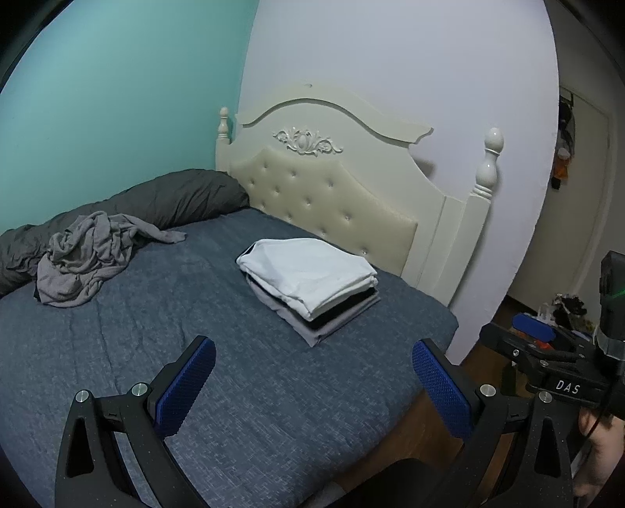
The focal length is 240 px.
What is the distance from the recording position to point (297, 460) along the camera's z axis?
11.80 inches

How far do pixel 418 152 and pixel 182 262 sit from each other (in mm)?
928

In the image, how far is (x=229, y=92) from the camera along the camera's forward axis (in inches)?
45.61

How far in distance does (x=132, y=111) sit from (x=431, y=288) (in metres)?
1.624

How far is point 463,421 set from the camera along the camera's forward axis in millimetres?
62

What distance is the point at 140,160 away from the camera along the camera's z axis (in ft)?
3.252

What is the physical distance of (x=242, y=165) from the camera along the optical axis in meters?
1.184

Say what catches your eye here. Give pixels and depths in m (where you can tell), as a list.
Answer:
- cream tufted headboard (333, 195): 0.872 m
- blue bedspread (195, 312): 0.608 m
- crumpled grey garment (86, 258)
- dark duvet (156, 203): 0.902 m

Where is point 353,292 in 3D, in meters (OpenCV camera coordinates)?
(0.100, 0.067, 0.579)

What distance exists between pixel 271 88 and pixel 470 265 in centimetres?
125.9

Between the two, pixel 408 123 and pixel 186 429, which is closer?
pixel 186 429

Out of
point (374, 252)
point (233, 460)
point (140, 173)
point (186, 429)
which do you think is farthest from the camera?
point (140, 173)

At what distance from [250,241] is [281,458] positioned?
0.802 metres

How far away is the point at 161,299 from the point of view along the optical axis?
2.028 feet

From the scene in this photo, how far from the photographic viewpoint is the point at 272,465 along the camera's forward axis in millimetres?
288

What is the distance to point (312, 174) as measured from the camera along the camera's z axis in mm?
902

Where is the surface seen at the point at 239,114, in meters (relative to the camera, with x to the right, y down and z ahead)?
(-0.395, -0.818, 1.080)

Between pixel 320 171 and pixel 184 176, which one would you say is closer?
pixel 320 171
